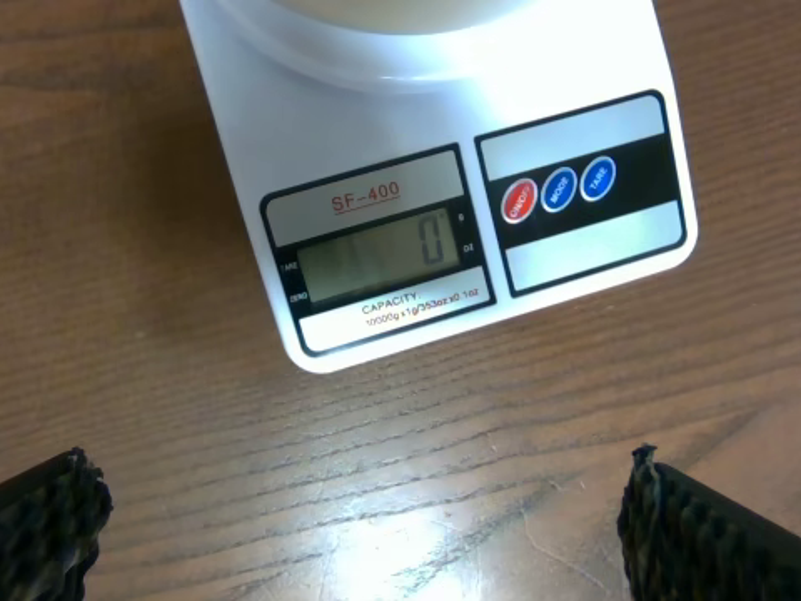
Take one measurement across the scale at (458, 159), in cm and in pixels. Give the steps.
Real size: about 15.2 cm
Opposite edges: (237, 191), (668, 68)
Apparent size = sqrt((668 - 237)^2 + (191 - 68)^2) = 448 px
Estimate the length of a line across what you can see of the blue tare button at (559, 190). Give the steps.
Real size: about 1.4 cm
Opposite edges: (559, 169), (559, 211)
Apparent size = 211 - 169 = 42 px
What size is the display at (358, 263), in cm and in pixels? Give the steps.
Real size: about 5.2 cm
Opposite edges: (303, 279), (453, 236)
Apparent size = sqrt((453 - 303)^2 + (279 - 236)^2) = 156 px
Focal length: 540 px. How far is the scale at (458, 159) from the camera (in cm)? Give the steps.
Distance = focal length * real size / apparent size = 540 * 15.2 / 448 = 18.3 cm
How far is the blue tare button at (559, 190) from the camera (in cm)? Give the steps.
Distance = focal length * real size / apparent size = 540 * 1.4 / 42 = 18.0 cm
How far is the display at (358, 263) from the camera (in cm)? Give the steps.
Distance = focal length * real size / apparent size = 540 * 5.2 / 156 = 18.0 cm
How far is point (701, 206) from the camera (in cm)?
20.8
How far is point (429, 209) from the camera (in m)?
0.180
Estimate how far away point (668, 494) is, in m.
0.082
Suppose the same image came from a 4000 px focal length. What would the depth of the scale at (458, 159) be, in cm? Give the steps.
Distance = focal length * real size / apparent size = 4000 * 15.2 / 448 = 135.7 cm
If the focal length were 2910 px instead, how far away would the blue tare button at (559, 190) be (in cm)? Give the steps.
Distance = focal length * real size / apparent size = 2910 * 1.4 / 42 = 97.0 cm
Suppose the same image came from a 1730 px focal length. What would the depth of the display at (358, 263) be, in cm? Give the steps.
Distance = focal length * real size / apparent size = 1730 * 5.2 / 156 = 57.7 cm
